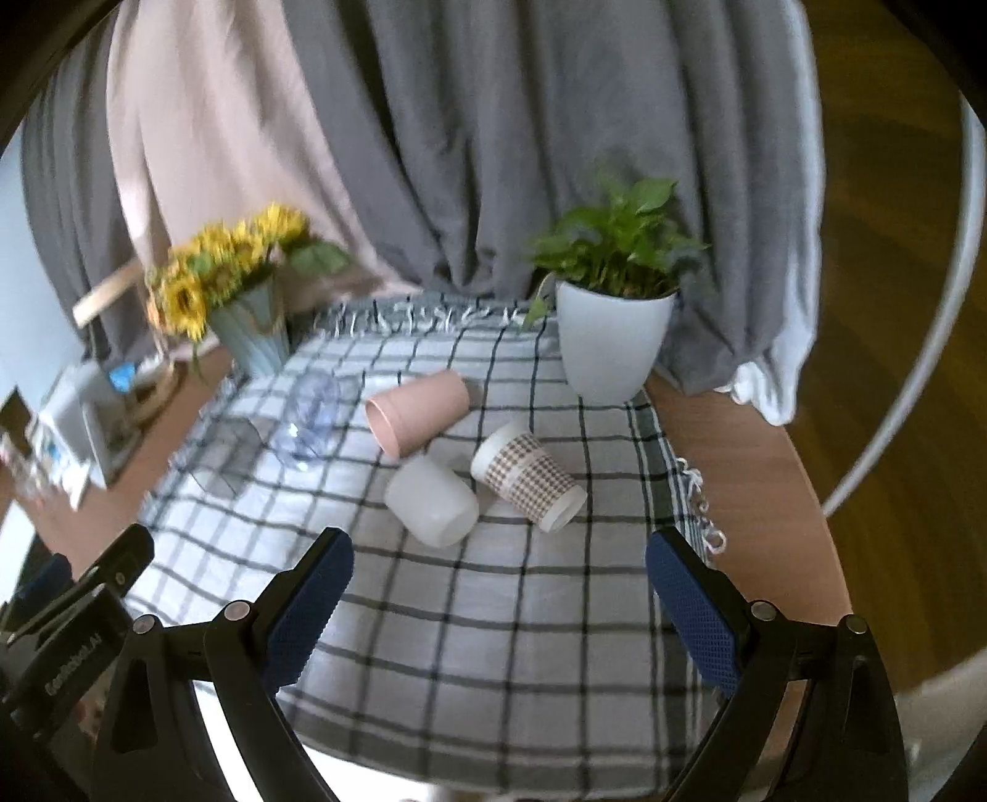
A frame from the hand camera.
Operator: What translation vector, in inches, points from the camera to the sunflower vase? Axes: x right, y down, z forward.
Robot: [-15.0, -5.5, 19.3]
